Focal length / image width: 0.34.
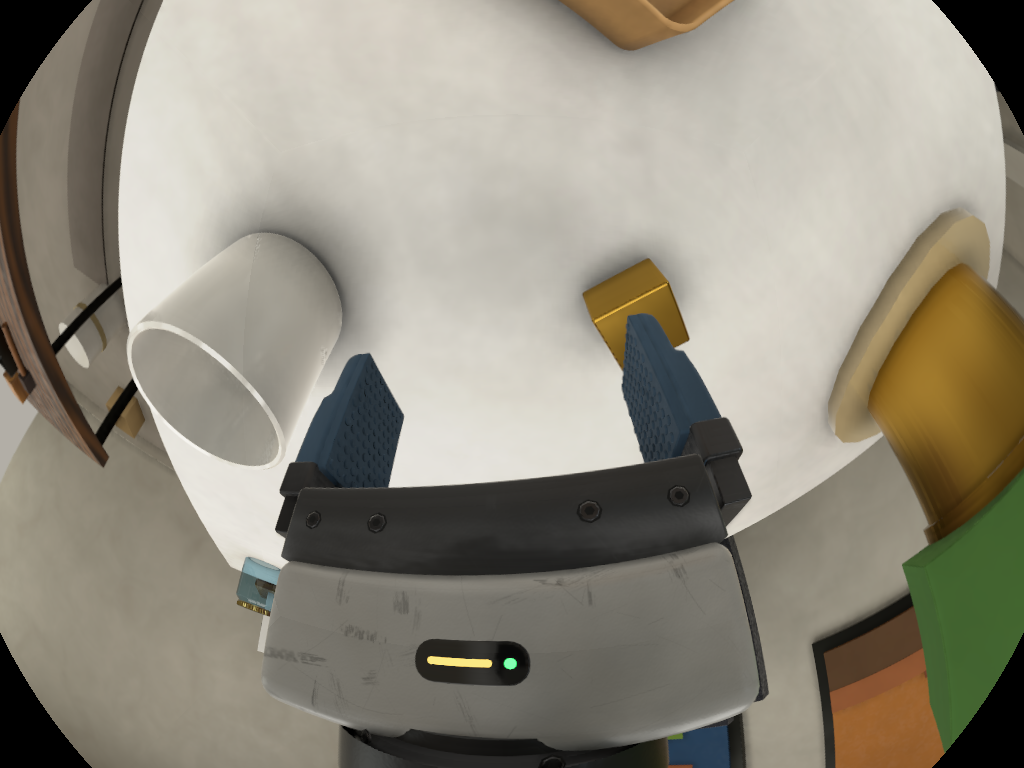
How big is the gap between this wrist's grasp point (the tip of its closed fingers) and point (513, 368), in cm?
11.4

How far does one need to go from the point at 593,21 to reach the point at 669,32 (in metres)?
0.05

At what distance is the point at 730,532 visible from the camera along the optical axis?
576 mm

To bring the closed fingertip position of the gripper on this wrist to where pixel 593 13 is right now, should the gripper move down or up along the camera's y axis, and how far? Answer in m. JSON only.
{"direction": "up", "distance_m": 0.149}

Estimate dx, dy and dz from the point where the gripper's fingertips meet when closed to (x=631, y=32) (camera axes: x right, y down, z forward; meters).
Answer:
(0.051, -0.133, -0.054)

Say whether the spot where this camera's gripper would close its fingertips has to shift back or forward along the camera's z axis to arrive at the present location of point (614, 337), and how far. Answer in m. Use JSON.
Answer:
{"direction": "forward", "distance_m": 0.056}

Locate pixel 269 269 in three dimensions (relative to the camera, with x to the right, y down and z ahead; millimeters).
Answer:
(-125, -59, 139)

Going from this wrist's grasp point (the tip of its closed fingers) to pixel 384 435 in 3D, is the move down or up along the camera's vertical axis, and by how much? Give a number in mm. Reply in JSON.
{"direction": "down", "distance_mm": 25}

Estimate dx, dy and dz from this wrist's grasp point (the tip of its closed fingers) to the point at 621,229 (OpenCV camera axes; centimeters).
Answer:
(6.5, -8.2, 4.1)

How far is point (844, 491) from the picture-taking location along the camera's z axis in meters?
1.15

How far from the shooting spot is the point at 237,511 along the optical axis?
479 mm

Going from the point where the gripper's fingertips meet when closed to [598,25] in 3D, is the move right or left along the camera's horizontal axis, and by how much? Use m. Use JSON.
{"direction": "right", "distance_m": 0.042}

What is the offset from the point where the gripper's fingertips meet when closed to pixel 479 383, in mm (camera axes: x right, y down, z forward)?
(-20, 5, 123)

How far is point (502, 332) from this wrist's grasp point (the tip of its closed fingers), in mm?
96

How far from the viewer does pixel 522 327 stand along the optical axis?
22.0 centimetres

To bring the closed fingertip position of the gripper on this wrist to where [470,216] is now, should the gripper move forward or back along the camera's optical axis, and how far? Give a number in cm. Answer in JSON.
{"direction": "forward", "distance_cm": 3.6}

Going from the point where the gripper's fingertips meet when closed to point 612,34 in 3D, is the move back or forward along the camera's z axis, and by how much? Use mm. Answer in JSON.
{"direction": "back", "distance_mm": 43}

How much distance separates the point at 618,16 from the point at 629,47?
2.8cm

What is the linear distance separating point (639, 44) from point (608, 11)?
2.2 cm

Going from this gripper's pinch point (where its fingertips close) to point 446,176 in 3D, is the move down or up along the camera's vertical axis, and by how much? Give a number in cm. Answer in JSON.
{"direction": "up", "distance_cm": 10.1}
